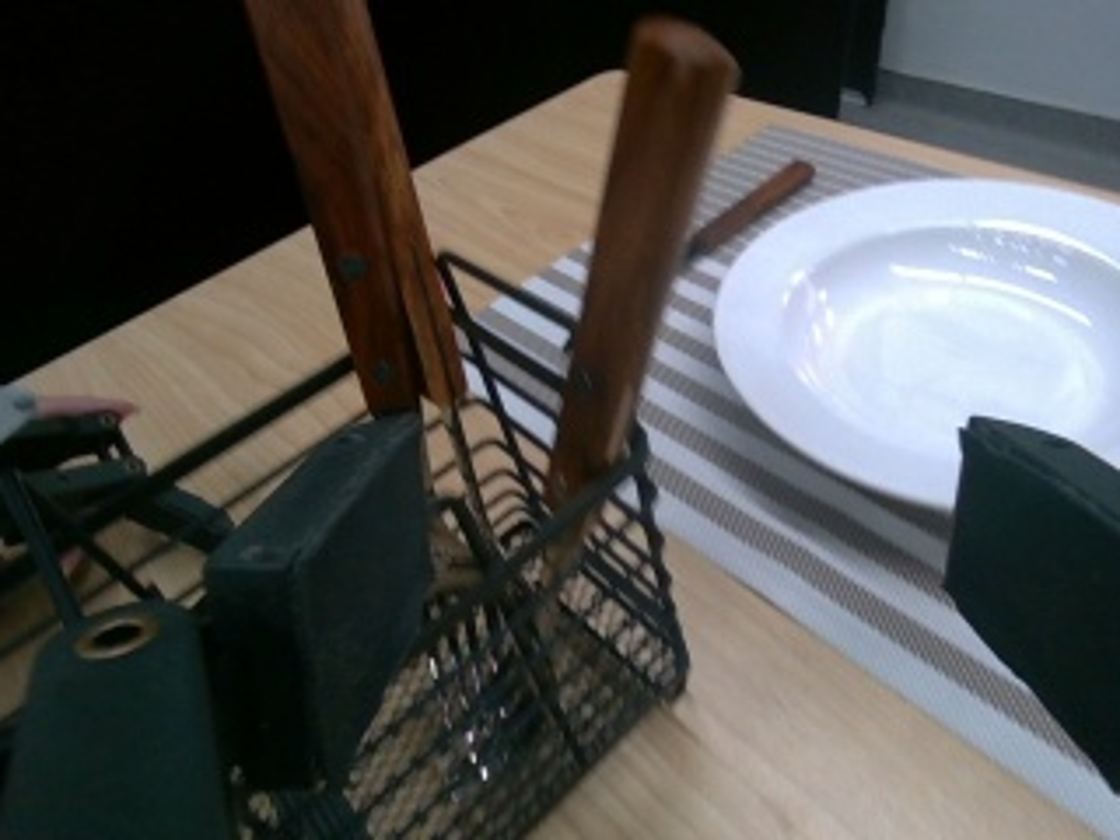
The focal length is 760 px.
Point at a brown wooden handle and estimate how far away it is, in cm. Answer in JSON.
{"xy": [316, 36], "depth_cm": 15.3}
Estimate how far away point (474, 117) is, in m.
1.37
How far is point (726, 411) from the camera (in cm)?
33.3
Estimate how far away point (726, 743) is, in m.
0.23
